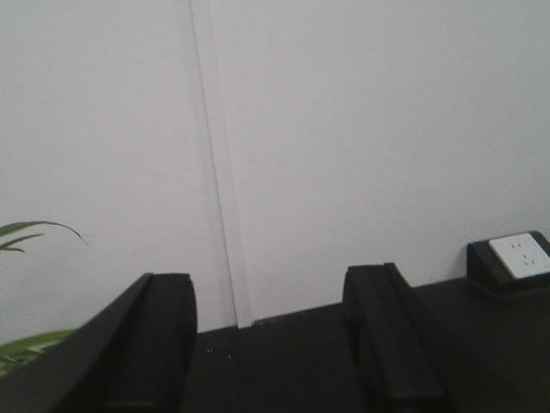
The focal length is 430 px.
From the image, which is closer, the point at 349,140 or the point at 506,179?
the point at 349,140

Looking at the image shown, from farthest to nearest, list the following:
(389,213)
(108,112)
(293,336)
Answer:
(389,213)
(293,336)
(108,112)

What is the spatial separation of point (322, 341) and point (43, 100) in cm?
55.2

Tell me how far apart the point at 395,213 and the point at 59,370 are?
74.5cm

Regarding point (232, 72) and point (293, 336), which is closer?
point (232, 72)

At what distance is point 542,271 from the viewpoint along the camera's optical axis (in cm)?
76.2

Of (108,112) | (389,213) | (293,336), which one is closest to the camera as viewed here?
(108,112)

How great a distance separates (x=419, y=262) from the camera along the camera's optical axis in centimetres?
81.3

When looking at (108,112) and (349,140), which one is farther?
(349,140)

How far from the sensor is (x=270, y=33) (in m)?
0.65

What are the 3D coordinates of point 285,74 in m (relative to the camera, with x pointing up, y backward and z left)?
(0.210, -0.674, -0.017)

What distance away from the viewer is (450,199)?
792mm

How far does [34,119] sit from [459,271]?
772mm

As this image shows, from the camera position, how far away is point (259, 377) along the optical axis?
2.051 ft

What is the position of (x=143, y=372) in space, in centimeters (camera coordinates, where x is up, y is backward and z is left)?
(-3.1, -8.1, 2.4)

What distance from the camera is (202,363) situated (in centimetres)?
67.1

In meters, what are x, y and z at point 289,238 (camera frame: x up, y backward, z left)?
(-0.055, -0.746, -0.026)

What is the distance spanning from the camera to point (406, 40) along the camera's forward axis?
703mm

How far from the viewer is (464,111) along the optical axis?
29.71 inches

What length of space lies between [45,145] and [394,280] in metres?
0.64

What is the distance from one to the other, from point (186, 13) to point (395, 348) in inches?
25.13

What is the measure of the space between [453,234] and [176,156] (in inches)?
20.58

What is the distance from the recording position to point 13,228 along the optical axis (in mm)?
503
